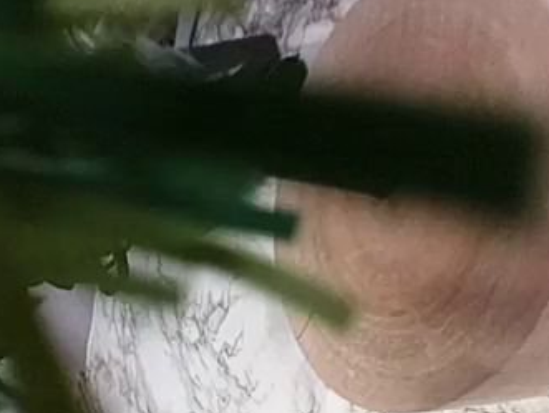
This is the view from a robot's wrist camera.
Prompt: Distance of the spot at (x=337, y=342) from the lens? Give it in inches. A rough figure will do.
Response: 5

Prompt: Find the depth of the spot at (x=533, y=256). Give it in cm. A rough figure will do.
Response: 9

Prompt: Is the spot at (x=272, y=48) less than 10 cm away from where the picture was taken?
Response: no

